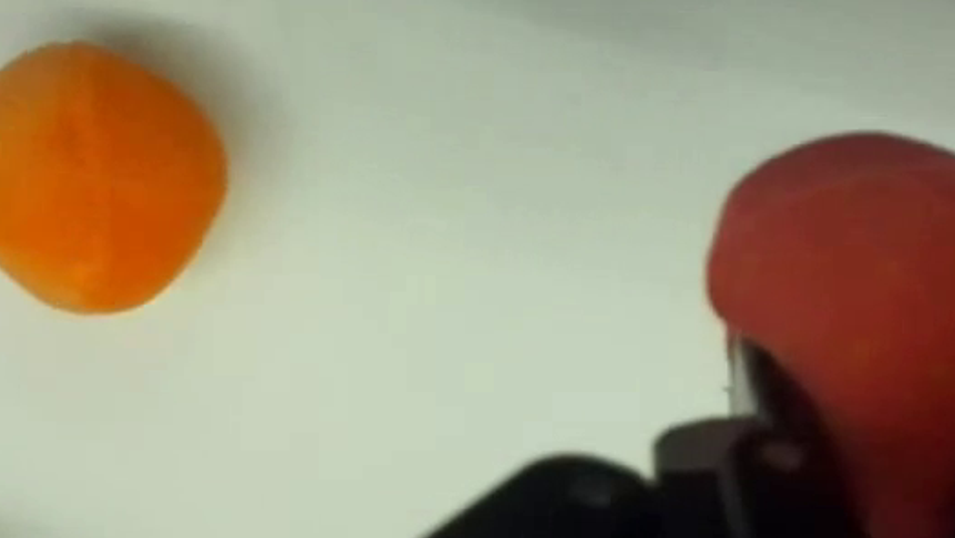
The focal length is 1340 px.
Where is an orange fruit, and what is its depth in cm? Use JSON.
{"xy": [92, 152], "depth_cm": 27.6}
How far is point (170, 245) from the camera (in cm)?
28.6
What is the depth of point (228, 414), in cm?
32.6
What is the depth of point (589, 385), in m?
0.329
